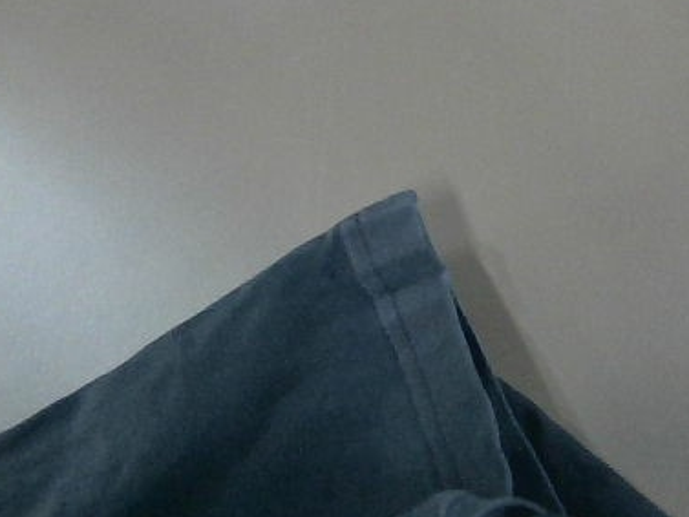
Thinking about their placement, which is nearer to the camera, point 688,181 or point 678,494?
point 678,494

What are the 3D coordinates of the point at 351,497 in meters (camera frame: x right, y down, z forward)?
(0.002, 0.061, 0.214)

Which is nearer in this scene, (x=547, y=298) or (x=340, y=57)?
(x=547, y=298)

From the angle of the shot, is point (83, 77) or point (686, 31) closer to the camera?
point (686, 31)

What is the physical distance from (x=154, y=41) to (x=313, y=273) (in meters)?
0.16

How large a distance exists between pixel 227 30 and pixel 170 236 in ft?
0.31

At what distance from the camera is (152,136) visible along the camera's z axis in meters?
0.32

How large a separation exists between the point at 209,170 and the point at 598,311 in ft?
0.47

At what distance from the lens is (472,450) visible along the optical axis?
204 mm

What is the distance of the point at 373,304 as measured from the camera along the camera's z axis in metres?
0.22

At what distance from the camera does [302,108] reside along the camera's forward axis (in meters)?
0.30

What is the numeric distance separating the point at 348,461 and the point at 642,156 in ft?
0.42

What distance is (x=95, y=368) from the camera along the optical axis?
27.1 centimetres

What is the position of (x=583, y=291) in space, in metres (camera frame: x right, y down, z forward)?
(0.068, 0.009, 0.238)

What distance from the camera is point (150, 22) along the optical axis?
35.2 centimetres

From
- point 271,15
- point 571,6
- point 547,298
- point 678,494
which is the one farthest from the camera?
point 271,15

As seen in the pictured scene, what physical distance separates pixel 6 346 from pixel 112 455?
0.09m

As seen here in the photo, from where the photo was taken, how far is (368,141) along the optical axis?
286mm

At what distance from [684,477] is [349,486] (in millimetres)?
84

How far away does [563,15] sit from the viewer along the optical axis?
288 millimetres

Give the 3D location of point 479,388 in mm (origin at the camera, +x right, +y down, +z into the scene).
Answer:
(34, 33, 209)

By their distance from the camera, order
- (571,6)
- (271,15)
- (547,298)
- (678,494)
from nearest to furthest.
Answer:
1. (678,494)
2. (547,298)
3. (571,6)
4. (271,15)

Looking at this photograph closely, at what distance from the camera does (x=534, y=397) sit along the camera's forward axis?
0.22 m
